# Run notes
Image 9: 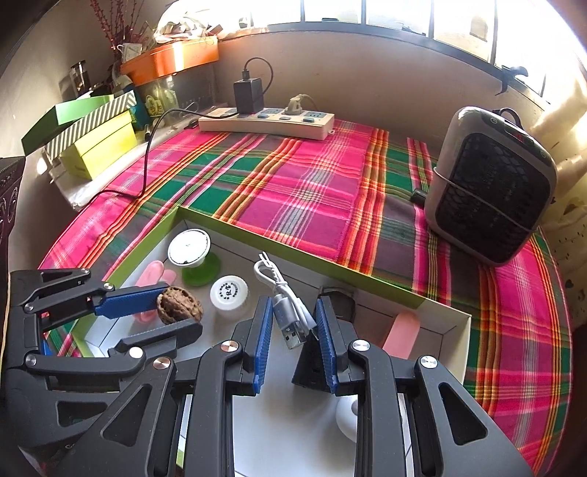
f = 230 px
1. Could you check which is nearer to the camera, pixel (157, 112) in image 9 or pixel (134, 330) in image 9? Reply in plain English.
Pixel (134, 330) in image 9, it seems.
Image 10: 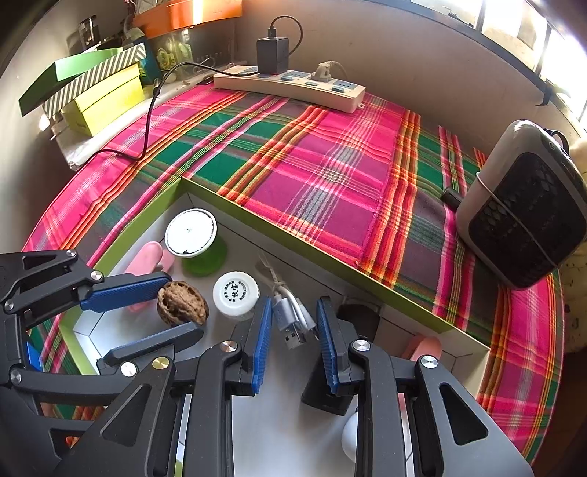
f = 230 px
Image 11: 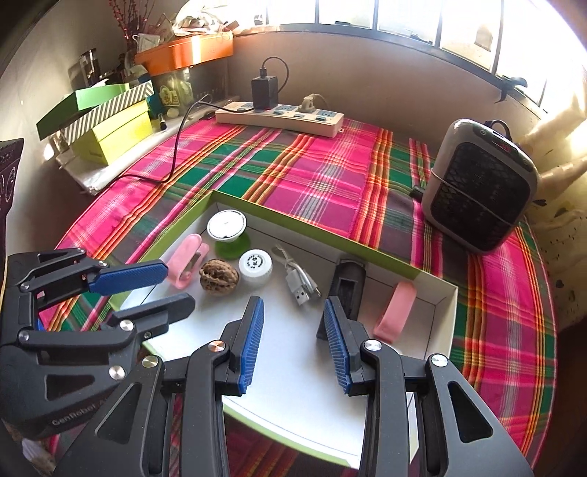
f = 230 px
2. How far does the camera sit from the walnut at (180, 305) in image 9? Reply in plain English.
12.2 cm, roughly.
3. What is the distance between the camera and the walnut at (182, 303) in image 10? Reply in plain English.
Depth: 11.0 cm.
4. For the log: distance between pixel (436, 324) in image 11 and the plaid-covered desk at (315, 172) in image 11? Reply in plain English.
Best guess: 22.5 cm.
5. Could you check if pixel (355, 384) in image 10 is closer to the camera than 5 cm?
no
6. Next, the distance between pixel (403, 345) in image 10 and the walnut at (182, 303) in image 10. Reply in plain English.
Best guess: 13.5 cm.
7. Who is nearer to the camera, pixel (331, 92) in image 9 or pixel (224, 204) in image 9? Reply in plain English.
Pixel (224, 204) in image 9.
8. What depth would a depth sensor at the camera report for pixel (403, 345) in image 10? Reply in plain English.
The camera is 12.2 cm from pixel (403, 345) in image 10.
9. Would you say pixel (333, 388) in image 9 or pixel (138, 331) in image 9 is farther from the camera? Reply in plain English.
Pixel (138, 331) in image 9 is deeper.
